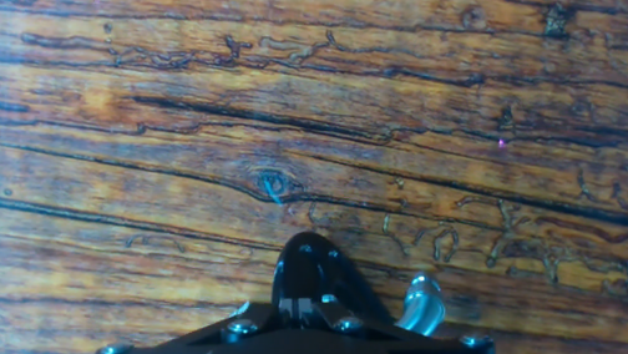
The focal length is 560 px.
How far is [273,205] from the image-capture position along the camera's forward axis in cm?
42.1

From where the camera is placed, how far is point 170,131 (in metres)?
0.407

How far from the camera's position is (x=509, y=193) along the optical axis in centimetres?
42.7

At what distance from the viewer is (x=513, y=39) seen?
405 millimetres

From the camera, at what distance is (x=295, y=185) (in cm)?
41.9

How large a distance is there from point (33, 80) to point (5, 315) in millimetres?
178

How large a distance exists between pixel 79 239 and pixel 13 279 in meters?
0.058

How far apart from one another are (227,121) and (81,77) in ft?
0.351

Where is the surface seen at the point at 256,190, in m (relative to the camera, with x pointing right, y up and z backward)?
(-0.043, -0.010, -0.418)

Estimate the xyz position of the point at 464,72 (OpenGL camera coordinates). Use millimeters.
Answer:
(109, 76, -409)

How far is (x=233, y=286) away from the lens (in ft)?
1.413

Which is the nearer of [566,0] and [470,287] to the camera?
[566,0]

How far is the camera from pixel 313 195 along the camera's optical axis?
421 millimetres

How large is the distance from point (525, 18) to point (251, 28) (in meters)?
0.196

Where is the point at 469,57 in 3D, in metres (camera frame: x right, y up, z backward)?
(0.112, 0.086, -0.407)

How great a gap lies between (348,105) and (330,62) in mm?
33

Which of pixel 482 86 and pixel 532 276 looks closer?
pixel 482 86

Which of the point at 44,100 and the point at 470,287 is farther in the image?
the point at 470,287

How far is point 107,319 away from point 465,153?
297 millimetres

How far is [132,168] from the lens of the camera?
1.349 feet

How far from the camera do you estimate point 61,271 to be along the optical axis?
42.3 centimetres
